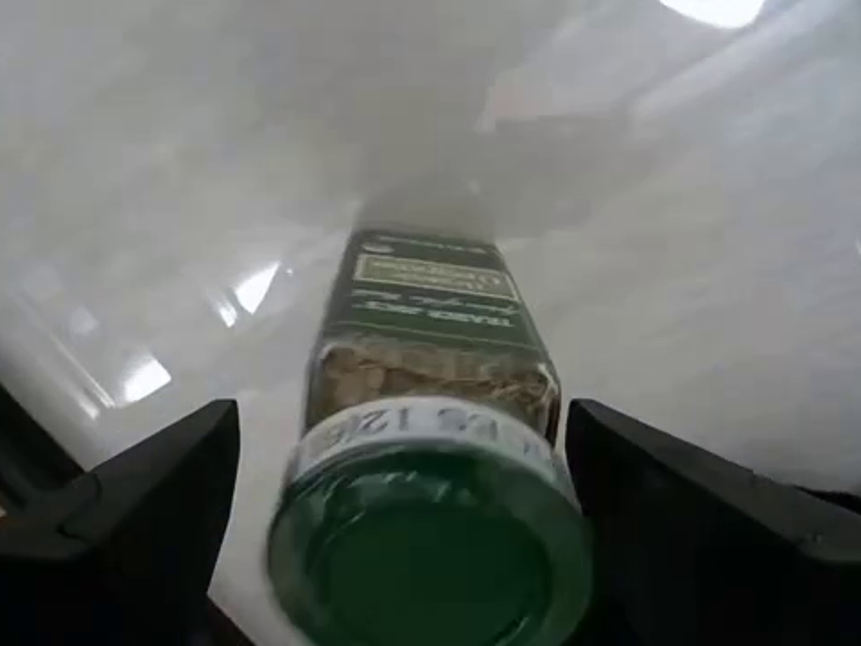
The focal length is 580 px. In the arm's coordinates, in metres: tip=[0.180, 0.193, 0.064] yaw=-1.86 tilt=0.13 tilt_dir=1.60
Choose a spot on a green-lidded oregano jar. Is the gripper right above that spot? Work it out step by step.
Green-lidded oregano jar: at (429, 541)
Spot straight below the gripper: (409, 429)
Gap right in the image: about 0.004 m
Gap up in the image: about 0.011 m, after correcting for the viewing angle (in raw pixels, the point is below the landing spot)
Image right, in the arm's axes = (cos(yaw), sin(yaw)) = (cos(-1.86), sin(-1.86)) = (-0.285, -0.958)
Image up, in the arm's axes = (-sin(yaw), cos(yaw)) = (0.958, -0.285)
Move = gap right * image right + gap up * image up = 0.004 * (-0.285, -0.958) + 0.011 * (0.958, -0.285) = (0.009, -0.007) m
New position = tip + move = (0.180, 0.193) + (0.009, -0.007) = (0.189, 0.186) m
Length of the move = sqrt(0.009^2 + (-0.007)^2) = 0.011 m
Lined up (within 0.02 m)? 0.011 < 0.02, so yes
